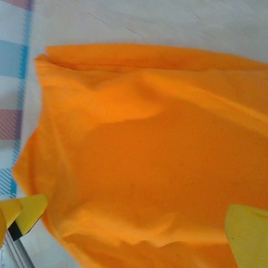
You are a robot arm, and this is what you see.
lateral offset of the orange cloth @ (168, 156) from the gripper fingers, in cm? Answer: right by 5.2
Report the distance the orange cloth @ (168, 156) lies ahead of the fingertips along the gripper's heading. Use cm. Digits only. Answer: 10.6
